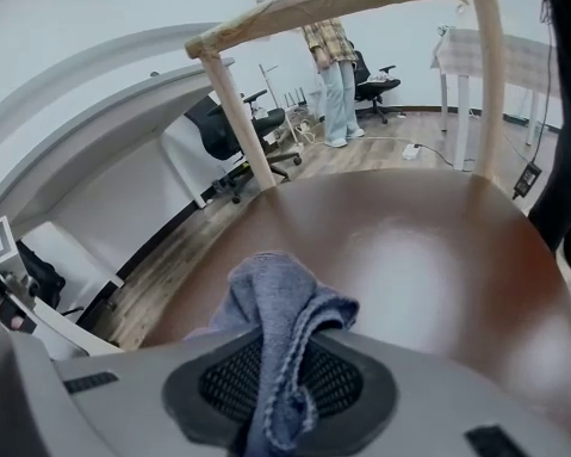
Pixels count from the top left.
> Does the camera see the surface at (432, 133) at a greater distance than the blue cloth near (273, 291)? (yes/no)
yes
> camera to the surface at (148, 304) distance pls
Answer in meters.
Maybe 0.811 m.
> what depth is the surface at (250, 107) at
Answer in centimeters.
Looks like 126.9 cm.
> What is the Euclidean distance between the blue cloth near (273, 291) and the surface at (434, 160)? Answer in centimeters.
Looks like 139.4 cm.
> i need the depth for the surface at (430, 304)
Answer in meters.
I'd estimate 0.094 m.
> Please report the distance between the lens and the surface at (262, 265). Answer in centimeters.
The depth is 10.4 cm.
